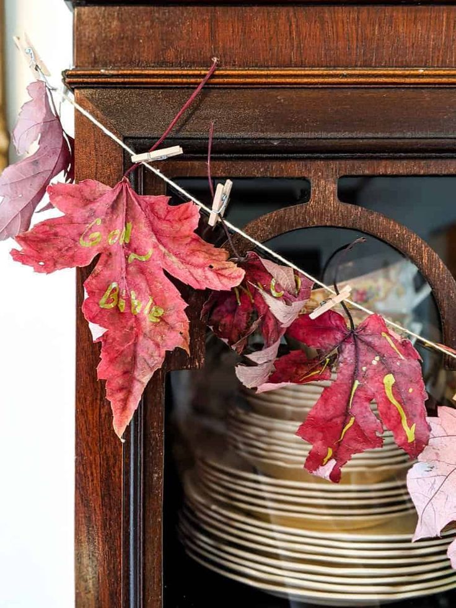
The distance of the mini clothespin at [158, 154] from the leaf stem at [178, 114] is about 2.7 centimeters.
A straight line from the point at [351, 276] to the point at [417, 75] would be 14.7 centimeters long.
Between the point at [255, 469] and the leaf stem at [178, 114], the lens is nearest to the leaf stem at [178, 114].
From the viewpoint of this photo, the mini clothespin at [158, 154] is 38.4 centimeters away.
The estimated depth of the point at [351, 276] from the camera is 51.0 centimeters.
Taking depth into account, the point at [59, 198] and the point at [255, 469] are 19.7 centimeters apart.
